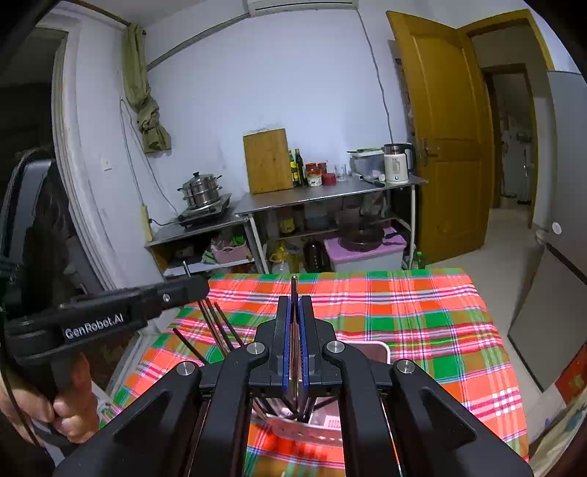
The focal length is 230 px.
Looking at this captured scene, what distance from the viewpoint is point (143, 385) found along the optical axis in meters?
0.330

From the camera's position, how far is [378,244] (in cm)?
139.1

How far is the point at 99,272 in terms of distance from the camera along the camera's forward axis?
0.979 meters

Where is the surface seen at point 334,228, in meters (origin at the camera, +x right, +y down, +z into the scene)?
(0.306, -0.127, 1.618)

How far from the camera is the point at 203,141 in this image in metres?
1.472

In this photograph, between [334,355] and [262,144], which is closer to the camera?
[334,355]

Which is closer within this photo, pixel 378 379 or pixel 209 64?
pixel 378 379

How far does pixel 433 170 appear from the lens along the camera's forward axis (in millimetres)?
1249

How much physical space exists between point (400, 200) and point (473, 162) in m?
0.730

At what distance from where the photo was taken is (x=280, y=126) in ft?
4.794

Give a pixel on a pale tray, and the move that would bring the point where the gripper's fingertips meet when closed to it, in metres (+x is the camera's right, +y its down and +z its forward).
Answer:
(378, 349), offset (0.095, 0.078, 0.091)

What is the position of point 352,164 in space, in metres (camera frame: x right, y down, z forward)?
(0.443, -0.603, 1.549)

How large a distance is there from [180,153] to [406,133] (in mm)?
1787

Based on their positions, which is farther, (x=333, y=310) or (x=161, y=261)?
(x=161, y=261)

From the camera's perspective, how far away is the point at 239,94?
1344 millimetres

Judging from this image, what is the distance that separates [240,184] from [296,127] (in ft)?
1.933

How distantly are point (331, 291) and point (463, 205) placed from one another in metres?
1.560

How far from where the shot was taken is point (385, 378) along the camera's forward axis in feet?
0.209
